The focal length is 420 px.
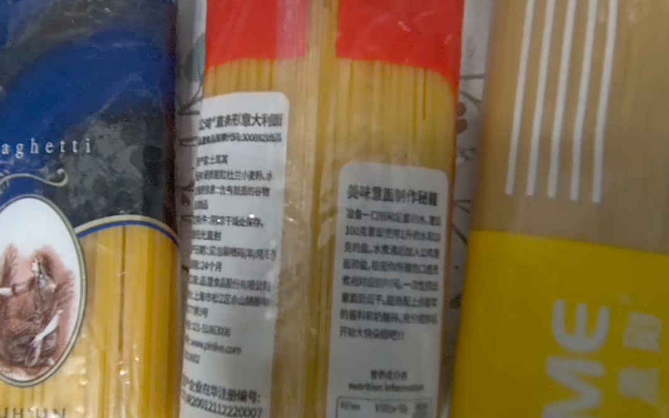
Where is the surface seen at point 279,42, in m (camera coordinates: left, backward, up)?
(0.017, -0.127, 0.047)

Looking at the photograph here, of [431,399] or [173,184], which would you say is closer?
[431,399]

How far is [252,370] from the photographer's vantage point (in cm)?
12.1

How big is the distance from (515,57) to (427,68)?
27 mm

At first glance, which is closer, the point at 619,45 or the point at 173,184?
the point at 619,45

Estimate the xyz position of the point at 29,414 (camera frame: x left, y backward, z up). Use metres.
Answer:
(0.096, -0.129, -0.061)

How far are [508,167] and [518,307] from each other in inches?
1.52

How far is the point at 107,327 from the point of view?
0.13 meters

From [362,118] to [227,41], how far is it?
1.95 inches

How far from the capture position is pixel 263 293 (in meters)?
0.12

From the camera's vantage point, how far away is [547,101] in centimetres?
12.5

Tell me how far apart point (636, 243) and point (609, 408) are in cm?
4.2

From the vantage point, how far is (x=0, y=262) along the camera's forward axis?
0.13 metres

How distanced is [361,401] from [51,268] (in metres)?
0.10

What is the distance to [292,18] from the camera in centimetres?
12.6

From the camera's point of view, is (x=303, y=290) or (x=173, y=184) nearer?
(x=303, y=290)

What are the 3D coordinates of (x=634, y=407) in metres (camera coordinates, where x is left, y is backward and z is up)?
(-0.080, -0.113, -0.050)

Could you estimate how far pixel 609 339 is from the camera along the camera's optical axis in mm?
115

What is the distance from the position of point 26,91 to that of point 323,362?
12.5 cm

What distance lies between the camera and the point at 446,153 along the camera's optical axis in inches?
5.23

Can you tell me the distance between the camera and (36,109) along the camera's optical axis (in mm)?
136
